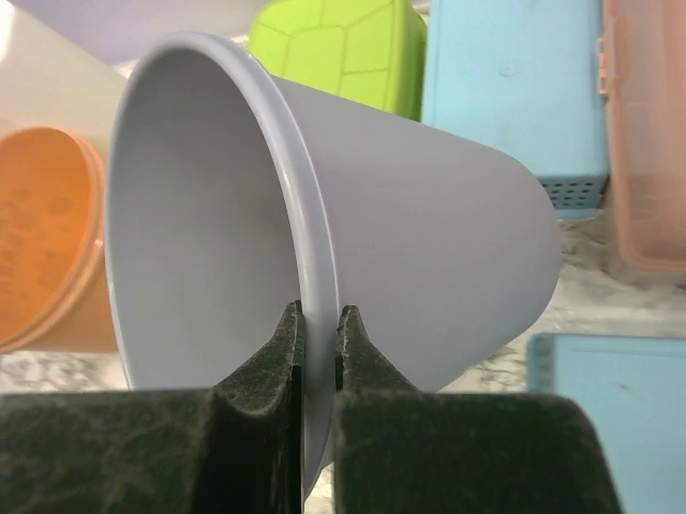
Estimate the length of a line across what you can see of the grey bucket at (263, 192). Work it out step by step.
Actual span ≈ 26.8 cm
Opposite edges: (106, 199), (487, 355)
Apparent span = √((487 - 106)² + (355 - 199)²) = 412 px
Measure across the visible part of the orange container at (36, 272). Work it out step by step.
Actual span ≈ 22.9 cm
Opposite edges: (55, 129), (57, 350)
Apparent span = √((57 - 55)² + (350 - 129)²) = 221 px
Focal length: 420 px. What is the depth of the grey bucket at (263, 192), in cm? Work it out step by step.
Distance = focal length × actual span / apparent span = 420 × 26.8 / 412 = 27.3 cm
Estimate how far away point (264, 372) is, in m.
0.087
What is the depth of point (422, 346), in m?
0.175
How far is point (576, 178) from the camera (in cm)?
42.8
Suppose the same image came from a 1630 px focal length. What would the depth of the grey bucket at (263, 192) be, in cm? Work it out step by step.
Distance = focal length × actual span / apparent span = 1630 × 26.8 / 412 = 106.0 cm
